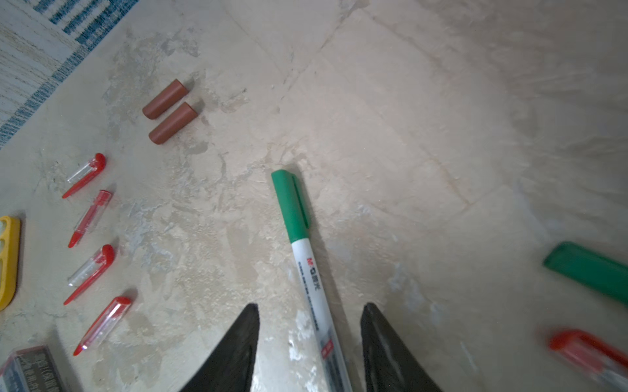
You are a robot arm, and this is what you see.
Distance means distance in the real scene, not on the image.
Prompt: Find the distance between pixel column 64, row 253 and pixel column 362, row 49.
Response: 28.6 centimeters.

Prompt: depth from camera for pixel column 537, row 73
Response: 11.5 centimeters.

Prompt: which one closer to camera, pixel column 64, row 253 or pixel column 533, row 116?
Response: Pixel column 533, row 116.

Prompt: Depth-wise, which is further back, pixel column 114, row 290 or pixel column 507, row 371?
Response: Pixel column 114, row 290.

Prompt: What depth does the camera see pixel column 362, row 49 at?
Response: 15.2 centimeters.

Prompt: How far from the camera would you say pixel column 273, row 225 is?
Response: 13.7 centimeters.

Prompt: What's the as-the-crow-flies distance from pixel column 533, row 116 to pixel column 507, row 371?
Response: 11.1 centimeters.

